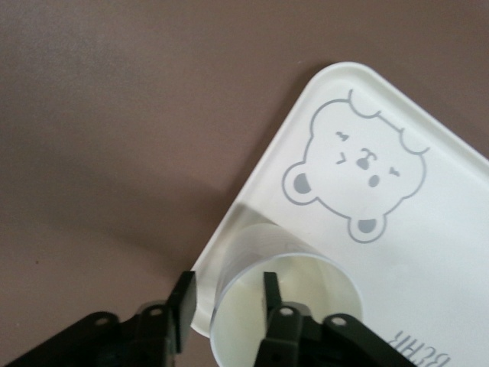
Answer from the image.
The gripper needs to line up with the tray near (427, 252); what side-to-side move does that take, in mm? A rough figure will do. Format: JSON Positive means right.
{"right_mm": 156}
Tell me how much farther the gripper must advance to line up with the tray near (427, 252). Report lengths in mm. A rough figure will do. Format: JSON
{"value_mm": 74}
